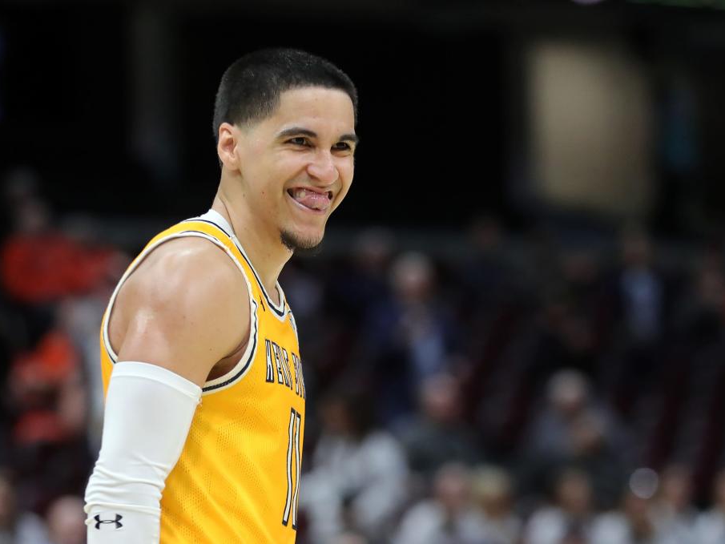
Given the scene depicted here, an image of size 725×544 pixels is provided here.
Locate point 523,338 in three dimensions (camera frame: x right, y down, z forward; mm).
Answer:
(1483, 612, 23387)

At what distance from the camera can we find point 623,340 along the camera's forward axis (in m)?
23.6

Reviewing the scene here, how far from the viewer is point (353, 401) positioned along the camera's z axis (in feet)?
59.3

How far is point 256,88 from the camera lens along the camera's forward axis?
5.49 m

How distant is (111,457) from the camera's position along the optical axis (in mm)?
4716

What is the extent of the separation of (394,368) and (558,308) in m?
2.19

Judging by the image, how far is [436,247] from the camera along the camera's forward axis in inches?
1171

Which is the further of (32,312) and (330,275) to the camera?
(330,275)

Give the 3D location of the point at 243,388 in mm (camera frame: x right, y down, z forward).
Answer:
(-242, 235, 5141)

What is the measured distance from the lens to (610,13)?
91.8ft

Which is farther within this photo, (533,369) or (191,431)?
(533,369)

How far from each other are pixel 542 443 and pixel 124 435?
15.2 m

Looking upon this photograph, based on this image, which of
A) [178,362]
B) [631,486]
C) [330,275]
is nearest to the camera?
[178,362]

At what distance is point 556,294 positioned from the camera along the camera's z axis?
2343cm

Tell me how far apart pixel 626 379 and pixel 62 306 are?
587 cm

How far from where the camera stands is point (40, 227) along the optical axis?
69.6 ft

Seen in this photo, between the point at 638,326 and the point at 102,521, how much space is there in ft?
67.2

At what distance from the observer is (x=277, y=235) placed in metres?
5.64

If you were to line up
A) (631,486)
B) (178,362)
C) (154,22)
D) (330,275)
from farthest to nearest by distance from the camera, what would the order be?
(154,22)
(330,275)
(631,486)
(178,362)

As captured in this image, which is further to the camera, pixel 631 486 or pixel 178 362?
pixel 631 486

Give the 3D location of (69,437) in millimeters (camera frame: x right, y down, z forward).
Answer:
(-1971, 1115, 17083)

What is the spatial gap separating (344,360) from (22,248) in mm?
2856

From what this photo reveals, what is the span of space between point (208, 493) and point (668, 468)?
1568 cm
